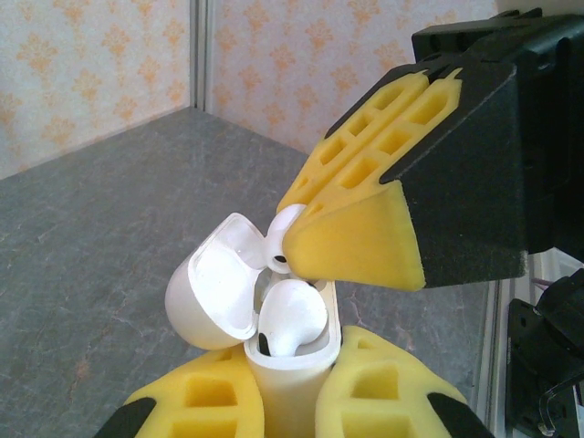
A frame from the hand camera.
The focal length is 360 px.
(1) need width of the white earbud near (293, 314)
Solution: 1.5cm
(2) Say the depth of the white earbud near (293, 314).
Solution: 7.5cm
